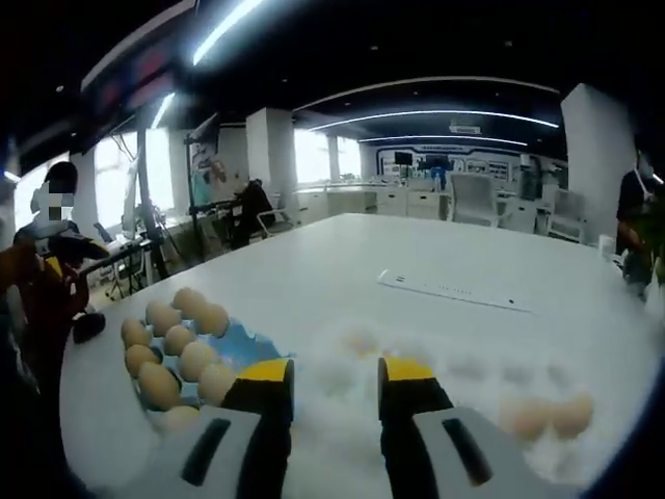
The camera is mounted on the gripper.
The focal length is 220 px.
Q: Distance between the egg tray at 244,348 and the spot at pixel 399,386 please
Round it. Spell it out.
A: Eighteen centimetres.
Q: the camera and the white tray at 457,390 less than 20 centimetres apart?
A: Yep.
Q: Distance of the spot at pixel 317,177 from the lens? Round it. Spell it out.
A: Five hundred thirty-eight centimetres.
Q: Quick one: the spot at pixel 366,204 or the egg tray at 244,348, which is farther out from the camera?
A: The spot at pixel 366,204.
Q: If I drew a straight line from the white tray at 457,390 to the spot at pixel 223,237, how long would it be? Round it. Spell it out.
A: Two hundred twenty-six centimetres.
Q: The spot at pixel 317,177 is how far from the spot at pixel 382,149? Round it. Spell it out.
A: Two hundred thirty-one centimetres.
Q: So how much further back is the spot at pixel 250,272 than the spot at pixel 399,386, then? Round it. Spell it out.
A: Thirty-seven centimetres.
Q: Please tell me the depth of the spot at pixel 494,187 as seen from the camera. Round it. Spell it out.
A: One hundred twenty-nine centimetres.
